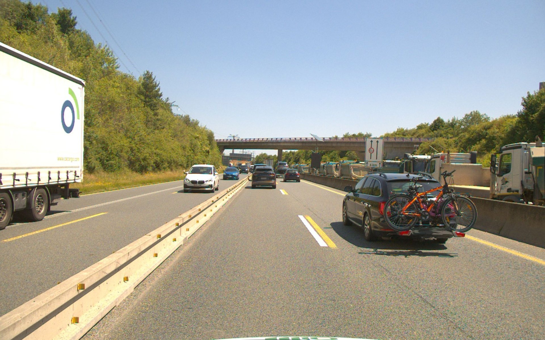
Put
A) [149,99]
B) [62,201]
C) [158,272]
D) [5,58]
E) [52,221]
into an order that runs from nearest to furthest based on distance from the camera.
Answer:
1. [158,272]
2. [5,58]
3. [52,221]
4. [62,201]
5. [149,99]

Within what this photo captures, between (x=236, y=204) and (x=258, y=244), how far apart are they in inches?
379

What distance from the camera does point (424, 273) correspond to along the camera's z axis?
760 centimetres

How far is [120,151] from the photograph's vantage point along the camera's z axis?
41089 mm

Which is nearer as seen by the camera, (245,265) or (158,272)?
(158,272)

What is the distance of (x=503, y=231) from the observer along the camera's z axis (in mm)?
11430

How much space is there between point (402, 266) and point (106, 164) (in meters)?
34.1

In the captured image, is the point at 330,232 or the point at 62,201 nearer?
the point at 330,232

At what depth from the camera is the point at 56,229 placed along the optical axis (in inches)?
429

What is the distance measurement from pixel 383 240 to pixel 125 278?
5482 mm

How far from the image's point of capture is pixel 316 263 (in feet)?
24.2

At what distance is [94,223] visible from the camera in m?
12.1

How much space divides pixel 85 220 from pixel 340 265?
26.9 ft

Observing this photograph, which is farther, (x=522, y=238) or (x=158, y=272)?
(x=522, y=238)

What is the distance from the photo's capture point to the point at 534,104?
63.9 meters

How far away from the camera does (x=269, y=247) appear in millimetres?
8796

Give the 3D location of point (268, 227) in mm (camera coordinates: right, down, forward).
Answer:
(-207, 1482, 11767)

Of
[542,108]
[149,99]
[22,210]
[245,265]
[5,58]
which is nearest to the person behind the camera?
[245,265]

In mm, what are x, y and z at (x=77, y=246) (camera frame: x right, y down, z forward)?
(-3744, 1413, 8578)

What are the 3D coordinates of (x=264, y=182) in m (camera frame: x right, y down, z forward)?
(-0.92, 1.08, 33.09)

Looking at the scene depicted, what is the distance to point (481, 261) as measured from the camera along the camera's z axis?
781 cm

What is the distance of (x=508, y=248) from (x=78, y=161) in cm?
1222

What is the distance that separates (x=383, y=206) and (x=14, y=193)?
28.3ft
